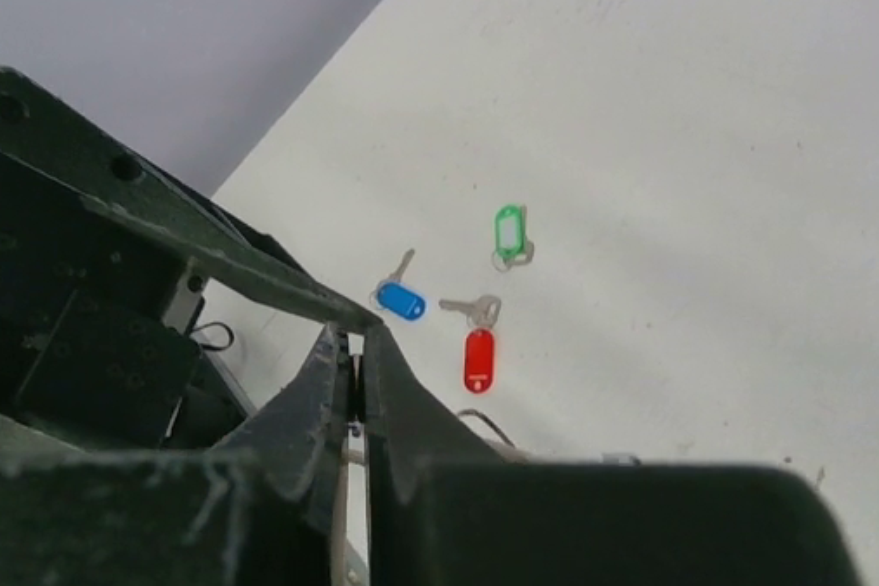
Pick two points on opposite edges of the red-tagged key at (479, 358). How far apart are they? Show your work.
Physical size ≈ 4.7 cm
Opposite edges: (479, 328), (479, 392)
Size in the image = 392 − 328 = 64 px
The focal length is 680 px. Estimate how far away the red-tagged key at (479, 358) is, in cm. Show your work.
Depth = focal length × physical size / size in the image = 680 × 4.7 / 64 = 49.9 cm
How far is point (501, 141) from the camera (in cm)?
58.4
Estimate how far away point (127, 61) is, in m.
0.713
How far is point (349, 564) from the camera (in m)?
0.087
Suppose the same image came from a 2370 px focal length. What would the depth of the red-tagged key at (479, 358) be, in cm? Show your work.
Depth = focal length × physical size / size in the image = 2370 × 4.7 / 64 = 174.0 cm
